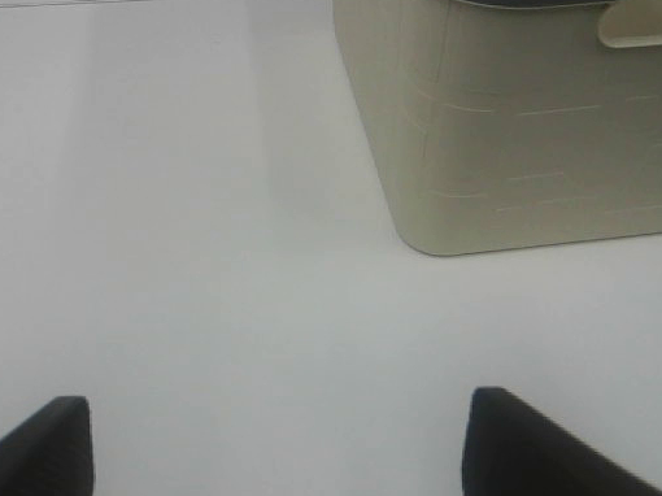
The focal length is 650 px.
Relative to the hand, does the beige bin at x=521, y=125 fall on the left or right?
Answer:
Right
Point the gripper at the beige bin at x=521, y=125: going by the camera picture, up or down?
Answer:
Up
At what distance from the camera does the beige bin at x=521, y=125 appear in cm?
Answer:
Roughly 34.4 centimetres
